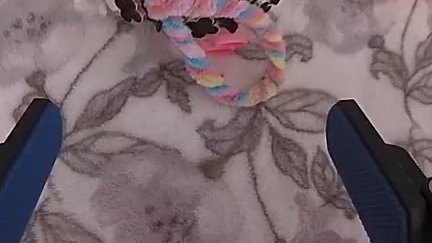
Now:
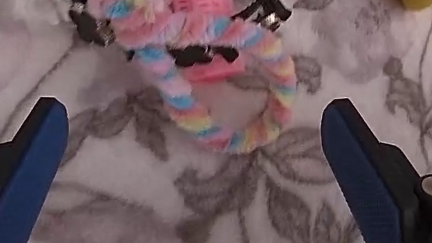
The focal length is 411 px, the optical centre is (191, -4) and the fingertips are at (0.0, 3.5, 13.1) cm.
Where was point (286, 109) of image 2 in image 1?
[280, 69]
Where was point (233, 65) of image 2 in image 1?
[235, 35]
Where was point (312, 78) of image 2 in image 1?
[304, 50]
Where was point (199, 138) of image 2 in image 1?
[213, 93]
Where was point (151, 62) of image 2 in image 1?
[173, 31]
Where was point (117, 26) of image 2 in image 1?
[148, 3]
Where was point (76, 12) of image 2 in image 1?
out of view
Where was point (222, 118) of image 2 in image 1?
[231, 79]
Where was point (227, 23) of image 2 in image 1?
[226, 0]
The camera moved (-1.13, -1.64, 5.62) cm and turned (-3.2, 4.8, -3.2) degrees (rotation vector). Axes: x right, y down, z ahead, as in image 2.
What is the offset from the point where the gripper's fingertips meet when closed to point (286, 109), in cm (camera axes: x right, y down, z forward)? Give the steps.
Same point in image 1: (280, 69)
Lens distortion: small
Corrected for the turn = (280, 69) rotated by (3.2, -4.8, 3.2) degrees = (240, 48)
Parallax in y = 48 - 109 = -61 px
Pixels from centre = 48 - (-4) = 52 px
Depth = (focal length * move down - pixels from centre * move ahead) / parallax = (411 * (-1.64) - 52 * 5.62) / (-61) = (-674.04 - 292.24) / (-61) = -966.28 / (-61) = 15.8 cm
Right of the camera ~ 3.8 cm
Down from the camera ~ 4.5 cm
Offset = (right, down, depth) - fingertips = (3.8, 4.5, 15.8) - (0.0, 3.5, 13.1) = (3.8, 1.0, 2.7) cm
Would the fingertips close on that exact spot? no
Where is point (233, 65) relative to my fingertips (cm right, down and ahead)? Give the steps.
Same point in image 1: (235, 35)
Lens distortion: small
Corrected for the turn = (235, 35) rotated by (3.2, -4.8, 3.2) degrees = (199, 13)
Parallax in y = 13 - 65 = -52 px
Pixels from centre = 13 - (-4) = 17 px
Depth = (focal length * move down - pixels from centre * move ahead) / parallax = (411 * (-1.64) - 17 * 5.62) / (-52) = (-674.04 - 95.54) / (-52) = -769.58 / (-52) = 14.8 cm
Right of the camera = (x - centre x) * depth / focal length = (233 - 191) * 14.8 / 411 = 1.5 cm
Down from the camera = (y - centre y) * depth / focal length = (65 - (-4)) * 14.8 / 411 = 2.5 cm
Offset = (right, down, depth) - fingertips = (1.5, 2.5, 14.8) - (0.0, 3.5, 13.1) = (1.5, -1.0, 1.7) cm
Would the fingertips close on that exact spot? no
